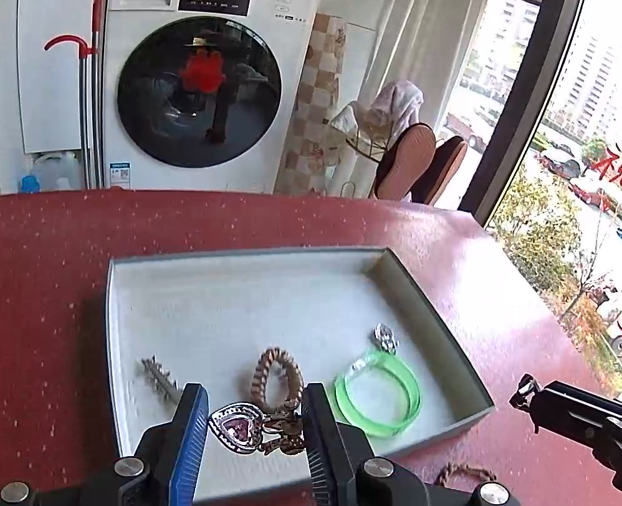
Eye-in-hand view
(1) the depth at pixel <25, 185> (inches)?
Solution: 34.9 inches, roughly.
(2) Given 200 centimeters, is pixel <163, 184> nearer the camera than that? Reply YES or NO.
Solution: YES
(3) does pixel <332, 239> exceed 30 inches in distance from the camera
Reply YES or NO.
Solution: NO
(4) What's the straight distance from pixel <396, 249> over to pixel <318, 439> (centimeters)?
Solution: It's about 42.8 centimeters.
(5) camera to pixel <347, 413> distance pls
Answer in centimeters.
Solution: I'd say 28.0 centimeters.
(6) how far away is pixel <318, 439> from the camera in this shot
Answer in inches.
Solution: 3.3 inches or so.
